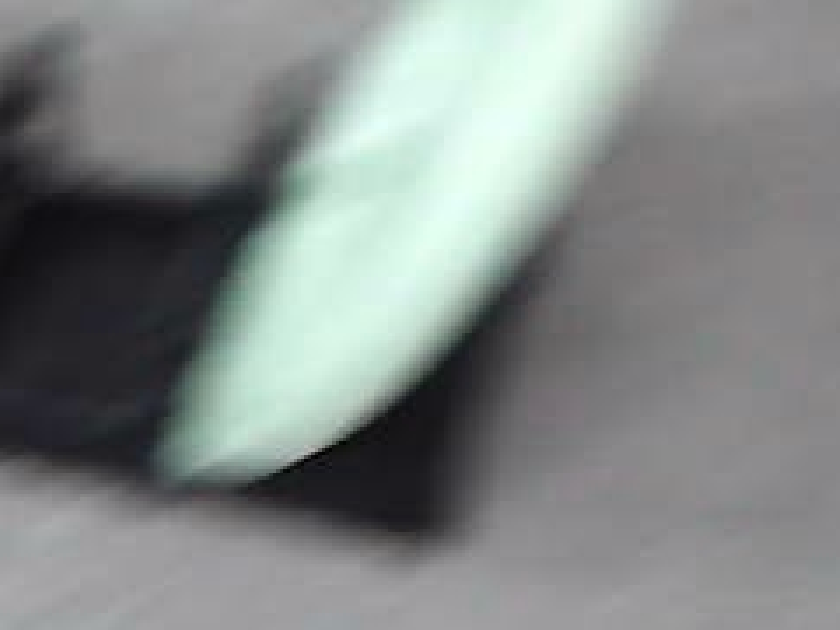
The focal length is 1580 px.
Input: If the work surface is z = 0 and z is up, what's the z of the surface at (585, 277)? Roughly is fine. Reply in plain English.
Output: Its height is 0in.
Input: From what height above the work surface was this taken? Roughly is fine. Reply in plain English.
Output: The camera is at 14in.
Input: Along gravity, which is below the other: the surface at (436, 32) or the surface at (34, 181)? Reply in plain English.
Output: The surface at (34, 181) is lower.
